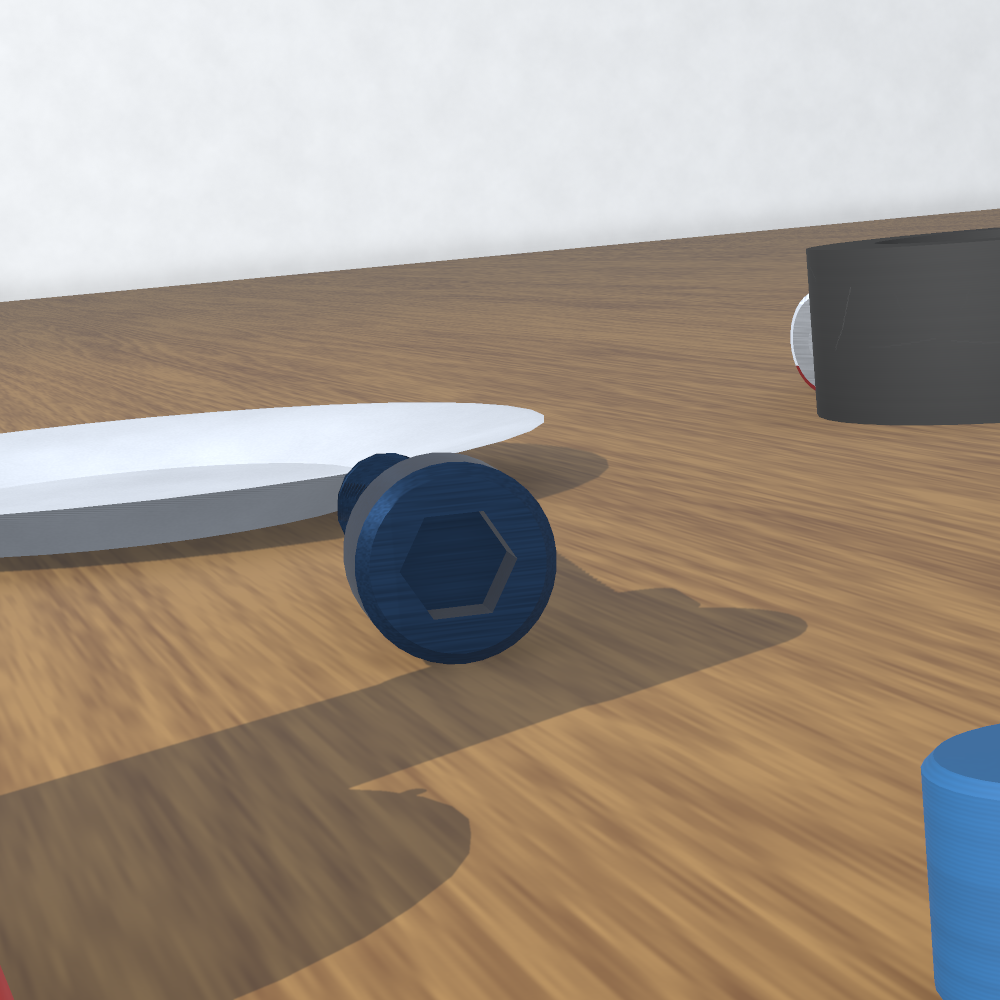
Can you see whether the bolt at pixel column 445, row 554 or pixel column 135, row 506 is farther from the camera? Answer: pixel column 135, row 506
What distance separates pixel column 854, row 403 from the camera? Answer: about 25.0 inches
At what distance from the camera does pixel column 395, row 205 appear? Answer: about 116.8 inches
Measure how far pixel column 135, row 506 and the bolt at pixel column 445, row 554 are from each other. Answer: about 5.8 inches
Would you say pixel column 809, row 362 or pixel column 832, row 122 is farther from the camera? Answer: pixel column 832, row 122
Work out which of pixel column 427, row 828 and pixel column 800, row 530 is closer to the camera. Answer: pixel column 427, row 828
